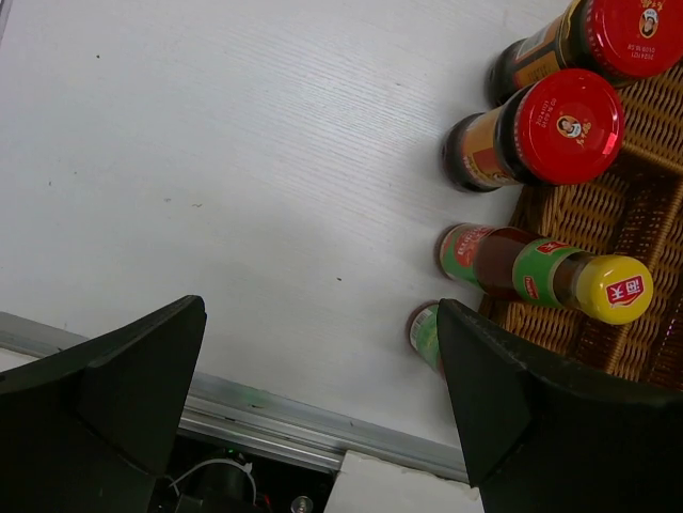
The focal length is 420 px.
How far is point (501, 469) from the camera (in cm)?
9.1
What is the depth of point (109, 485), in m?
0.090
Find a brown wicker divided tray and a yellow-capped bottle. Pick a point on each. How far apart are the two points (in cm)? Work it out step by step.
Brown wicker divided tray: at (626, 213), depth ≈ 38.7 cm
Yellow-capped bottle: at (515, 264), depth ≈ 25.4 cm
Gap across the image ≈ 17.0 cm
Depth gap = 38.7 - 25.4 = 13.3 cm
Straight-line distance = √(gap across the image² + depth gap²) = √(17.0² + 13.3²) = 21.6 cm
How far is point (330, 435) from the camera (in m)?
0.390
